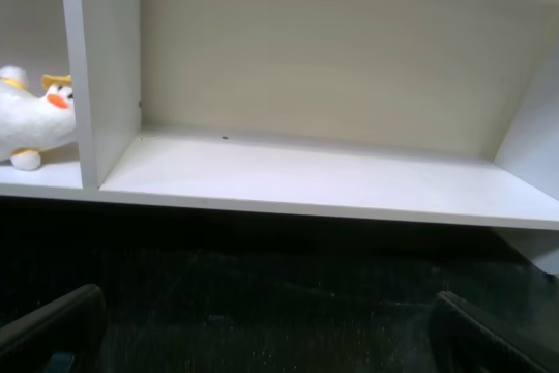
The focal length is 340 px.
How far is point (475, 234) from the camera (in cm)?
50.5
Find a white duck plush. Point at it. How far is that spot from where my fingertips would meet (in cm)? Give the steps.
Where the fingertips would meet: at (268, 294), depth ≈ 9.9 cm
White duck plush: at (3, 119), depth ≈ 28.6 cm
Ahead = object depth - fingertip depth = 28.6 - 9.9 = 18.7 cm
Right of the fingertips ≈ -22.5 cm
Down from the fingertips ≈ -9.0 cm
Total distance = sqrt(ahead^2 + right^2 + down^2) = sqrt(18.7^2 + (-22.5)^2 + (-9.0)^2) = 30.6 cm
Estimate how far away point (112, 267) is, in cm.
34.5
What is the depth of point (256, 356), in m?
0.273
